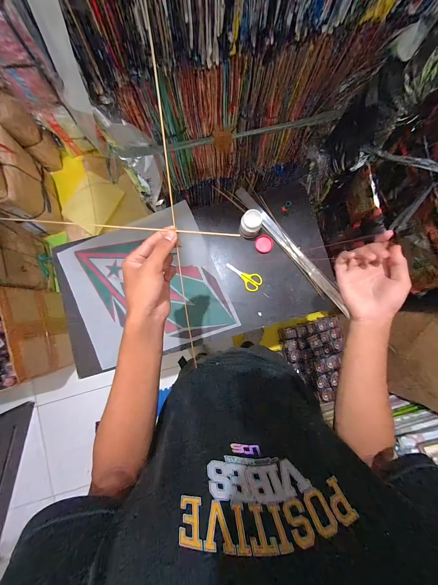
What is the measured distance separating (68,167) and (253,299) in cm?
162.0

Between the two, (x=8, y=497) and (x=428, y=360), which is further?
(x=8, y=497)

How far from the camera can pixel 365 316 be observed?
37.1 cm

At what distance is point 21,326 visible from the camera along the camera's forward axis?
39.94 inches

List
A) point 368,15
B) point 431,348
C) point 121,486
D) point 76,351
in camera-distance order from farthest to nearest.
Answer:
point 431,348 → point 76,351 → point 368,15 → point 121,486

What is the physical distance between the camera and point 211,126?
0.540 meters

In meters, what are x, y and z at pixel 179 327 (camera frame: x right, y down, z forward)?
(-0.114, 0.101, 0.653)

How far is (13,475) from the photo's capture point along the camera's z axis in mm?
1279

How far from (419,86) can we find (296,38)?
0.387 metres

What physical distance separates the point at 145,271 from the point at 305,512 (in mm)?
285

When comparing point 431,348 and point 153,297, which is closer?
point 153,297

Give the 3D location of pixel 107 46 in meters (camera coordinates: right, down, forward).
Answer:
(-0.165, -0.363, 0.332)

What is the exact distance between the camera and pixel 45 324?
115.1 centimetres

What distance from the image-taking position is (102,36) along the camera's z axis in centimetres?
32.0

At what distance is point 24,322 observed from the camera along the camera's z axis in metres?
1.034

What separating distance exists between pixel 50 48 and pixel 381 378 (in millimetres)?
681

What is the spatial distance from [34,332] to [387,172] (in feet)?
4.965

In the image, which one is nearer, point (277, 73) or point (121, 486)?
point (121, 486)

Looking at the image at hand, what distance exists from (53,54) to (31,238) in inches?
49.91

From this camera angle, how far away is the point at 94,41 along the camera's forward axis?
321mm

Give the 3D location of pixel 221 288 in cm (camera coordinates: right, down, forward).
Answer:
(0.8, -1.3, 67.3)

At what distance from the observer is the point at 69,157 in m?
1.465

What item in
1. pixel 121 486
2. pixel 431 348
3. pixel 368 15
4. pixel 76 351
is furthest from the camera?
pixel 431 348
